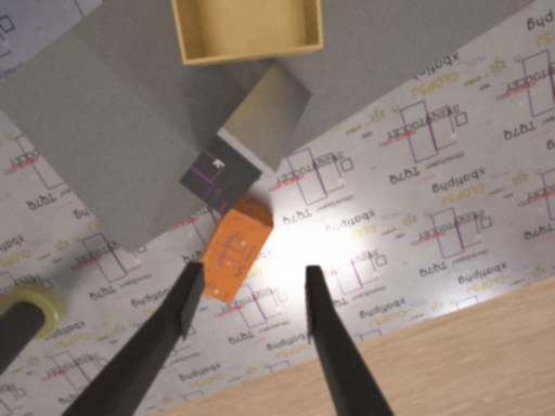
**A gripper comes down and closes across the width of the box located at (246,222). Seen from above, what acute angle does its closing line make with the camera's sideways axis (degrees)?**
31°

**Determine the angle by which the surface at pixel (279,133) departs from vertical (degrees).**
22°

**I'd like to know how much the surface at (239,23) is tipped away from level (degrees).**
0°

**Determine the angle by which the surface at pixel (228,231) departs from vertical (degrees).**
90°

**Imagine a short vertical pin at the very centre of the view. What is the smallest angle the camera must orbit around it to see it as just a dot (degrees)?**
20°

